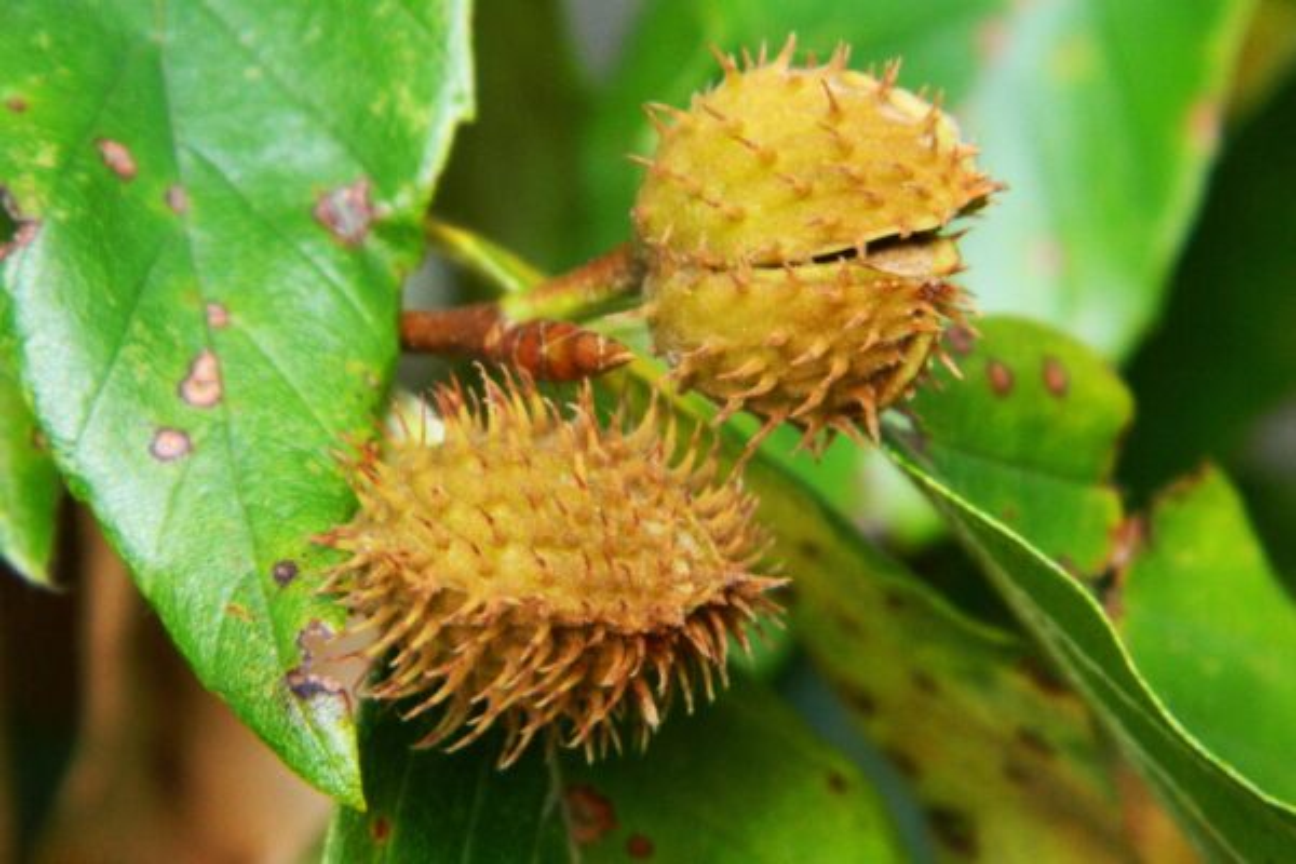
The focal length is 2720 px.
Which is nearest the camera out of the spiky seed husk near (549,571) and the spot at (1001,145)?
Going with the spiky seed husk near (549,571).
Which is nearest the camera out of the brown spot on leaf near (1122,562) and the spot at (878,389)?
Going with the spot at (878,389).
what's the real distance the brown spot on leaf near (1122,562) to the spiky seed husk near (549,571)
Around 4.4 centimeters, point to point.
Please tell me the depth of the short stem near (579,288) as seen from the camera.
It's about 12.7 centimeters away.
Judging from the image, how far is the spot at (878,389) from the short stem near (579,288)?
About 1.7 centimeters.
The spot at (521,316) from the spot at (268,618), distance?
Approximately 2.1 centimeters.
